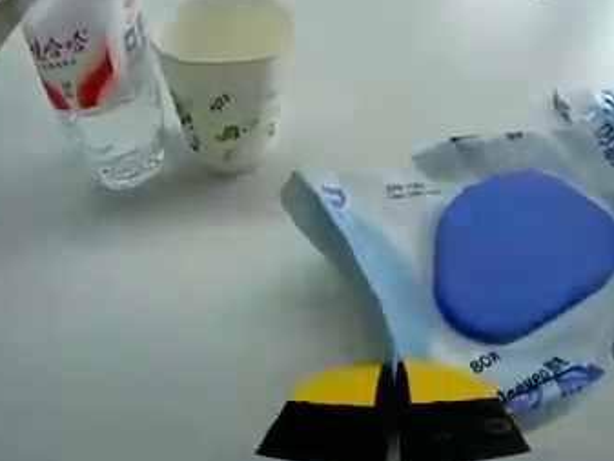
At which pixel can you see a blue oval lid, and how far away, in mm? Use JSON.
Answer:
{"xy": [520, 261], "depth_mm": 145}

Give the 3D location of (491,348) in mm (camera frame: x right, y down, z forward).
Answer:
(66, 46, 127)

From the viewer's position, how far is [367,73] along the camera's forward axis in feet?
0.88

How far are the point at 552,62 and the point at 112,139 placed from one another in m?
0.39

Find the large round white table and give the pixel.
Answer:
(73, 325)

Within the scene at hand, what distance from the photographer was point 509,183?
167mm

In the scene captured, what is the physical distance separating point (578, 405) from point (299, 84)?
267mm

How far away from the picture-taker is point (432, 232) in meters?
0.15

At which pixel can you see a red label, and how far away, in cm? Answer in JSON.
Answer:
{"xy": [92, 53], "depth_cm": 13.0}

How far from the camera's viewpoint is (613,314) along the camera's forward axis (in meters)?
0.14

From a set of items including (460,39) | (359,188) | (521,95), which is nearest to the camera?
(359,188)

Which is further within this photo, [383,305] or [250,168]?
[250,168]

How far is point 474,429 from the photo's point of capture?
72 millimetres

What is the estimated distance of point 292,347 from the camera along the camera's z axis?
16.8 centimetres

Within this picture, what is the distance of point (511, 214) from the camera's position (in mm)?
158

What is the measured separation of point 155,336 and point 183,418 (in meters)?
0.04

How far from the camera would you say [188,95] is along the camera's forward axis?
0.540 ft

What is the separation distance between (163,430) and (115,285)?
0.07 metres

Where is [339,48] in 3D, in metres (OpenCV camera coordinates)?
(0.022, -0.146, 0.285)

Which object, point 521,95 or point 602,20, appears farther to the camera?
point 602,20
